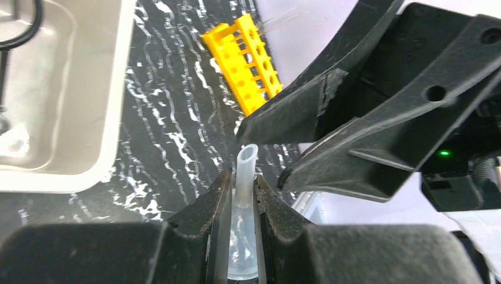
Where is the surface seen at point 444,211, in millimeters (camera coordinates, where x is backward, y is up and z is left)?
(-249, -66, -196)

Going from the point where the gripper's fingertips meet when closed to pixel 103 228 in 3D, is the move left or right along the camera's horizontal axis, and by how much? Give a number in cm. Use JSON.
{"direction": "left", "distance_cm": 1.6}

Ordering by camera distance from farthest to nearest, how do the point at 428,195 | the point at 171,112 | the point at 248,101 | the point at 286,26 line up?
the point at 286,26
the point at 248,101
the point at 171,112
the point at 428,195

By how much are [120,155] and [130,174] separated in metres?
0.030

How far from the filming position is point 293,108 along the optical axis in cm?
14.3

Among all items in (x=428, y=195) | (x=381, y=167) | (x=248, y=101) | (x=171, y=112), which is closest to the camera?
(x=381, y=167)

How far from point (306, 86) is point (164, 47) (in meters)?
0.362

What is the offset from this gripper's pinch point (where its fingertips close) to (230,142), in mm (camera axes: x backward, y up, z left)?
(-388, 22, 30)

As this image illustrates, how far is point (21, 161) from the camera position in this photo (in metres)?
0.260

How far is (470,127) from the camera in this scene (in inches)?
8.27

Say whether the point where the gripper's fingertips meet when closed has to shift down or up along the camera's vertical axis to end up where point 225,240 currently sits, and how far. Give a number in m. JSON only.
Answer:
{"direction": "down", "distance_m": 0.018}

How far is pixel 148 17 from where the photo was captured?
16.05 inches

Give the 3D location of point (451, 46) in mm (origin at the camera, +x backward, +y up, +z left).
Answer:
(-118, 46, -96)

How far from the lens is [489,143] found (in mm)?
204

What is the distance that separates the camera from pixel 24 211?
26.9 centimetres

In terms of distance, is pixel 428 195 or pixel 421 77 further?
pixel 428 195

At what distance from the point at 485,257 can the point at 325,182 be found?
1.163 ft

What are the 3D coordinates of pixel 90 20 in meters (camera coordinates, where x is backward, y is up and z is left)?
(-0.258, 0.127, 0.159)

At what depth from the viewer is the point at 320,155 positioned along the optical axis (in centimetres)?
10.9

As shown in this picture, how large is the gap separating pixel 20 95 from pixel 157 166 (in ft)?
0.608

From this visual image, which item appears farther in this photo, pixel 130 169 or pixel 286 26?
pixel 286 26

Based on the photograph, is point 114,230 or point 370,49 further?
point 370,49

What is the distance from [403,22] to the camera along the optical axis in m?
0.145

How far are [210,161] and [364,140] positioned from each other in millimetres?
390

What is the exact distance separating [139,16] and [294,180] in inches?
15.95

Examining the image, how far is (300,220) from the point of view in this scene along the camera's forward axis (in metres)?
0.079

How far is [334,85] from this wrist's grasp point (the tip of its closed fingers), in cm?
7.6
